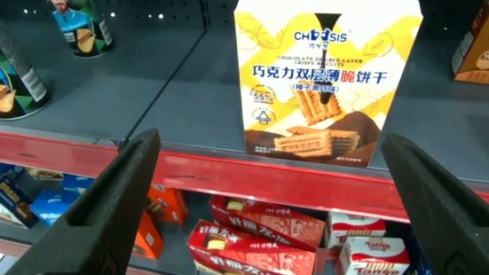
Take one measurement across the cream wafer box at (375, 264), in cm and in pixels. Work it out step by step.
Actual span: about 12.0 cm
Endpoints: (337, 262), (407, 266)
Span in the image = sqrt((407 - 337)^2 + (266 - 262)^2) = 70 px
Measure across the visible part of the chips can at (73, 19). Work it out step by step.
Actual span: about 5.7 cm
Endpoints: (60, 27), (96, 8)
Span in the image = sqrt((96 - 60)^2 + (27 - 8)^2) = 41 px
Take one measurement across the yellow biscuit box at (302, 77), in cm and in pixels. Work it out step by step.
Actual span: about 10.9 cm
Endpoints: (240, 77), (399, 77)
Span in the image = 399 - 240 = 159 px
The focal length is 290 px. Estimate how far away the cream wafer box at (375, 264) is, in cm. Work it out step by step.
Depth = focal length * actual span / span in the image = 290 * 12.0 / 70 = 49.7 cm
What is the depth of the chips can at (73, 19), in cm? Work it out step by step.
Depth = focal length * actual span / span in the image = 290 * 5.7 / 41 = 40.3 cm
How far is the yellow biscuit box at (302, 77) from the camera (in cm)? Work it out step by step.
Depth = focal length * actual span / span in the image = 290 * 10.9 / 159 = 19.9 cm
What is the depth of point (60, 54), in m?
0.462
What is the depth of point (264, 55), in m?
0.196
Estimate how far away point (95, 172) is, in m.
0.326
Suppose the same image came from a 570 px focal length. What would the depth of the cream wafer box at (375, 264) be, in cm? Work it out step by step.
Depth = focal length * actual span / span in the image = 570 * 12.0 / 70 = 97.7 cm
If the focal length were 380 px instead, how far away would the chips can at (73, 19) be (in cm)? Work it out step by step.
Depth = focal length * actual span / span in the image = 380 * 5.7 / 41 = 52.8 cm
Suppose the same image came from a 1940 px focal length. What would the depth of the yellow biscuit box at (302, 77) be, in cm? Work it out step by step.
Depth = focal length * actual span / span in the image = 1940 * 10.9 / 159 = 133.0 cm
